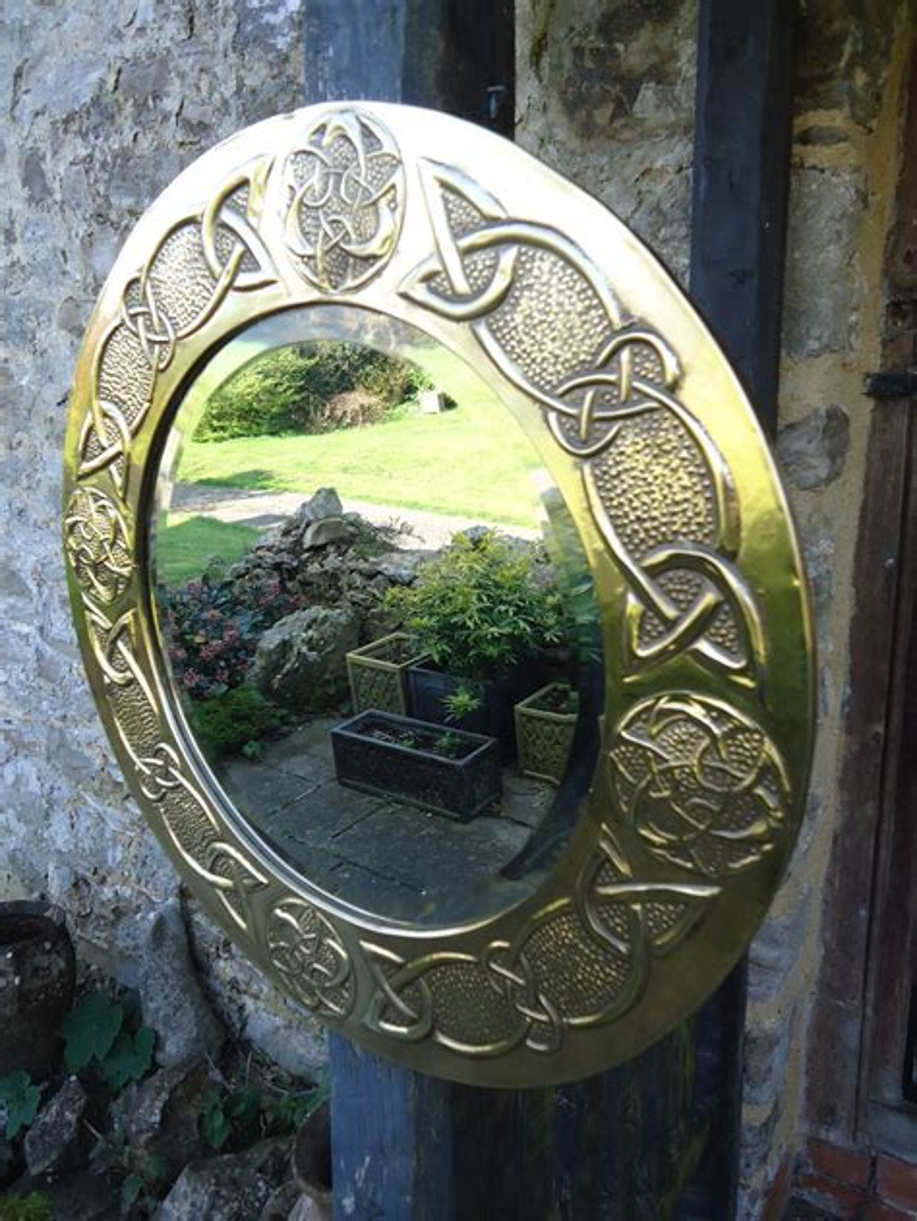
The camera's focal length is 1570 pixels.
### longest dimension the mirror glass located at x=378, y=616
Approx. 0.4 metres.

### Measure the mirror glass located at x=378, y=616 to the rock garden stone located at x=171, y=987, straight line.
Approx. 1.3 metres.

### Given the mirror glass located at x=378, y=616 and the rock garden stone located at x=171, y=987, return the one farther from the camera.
The rock garden stone.

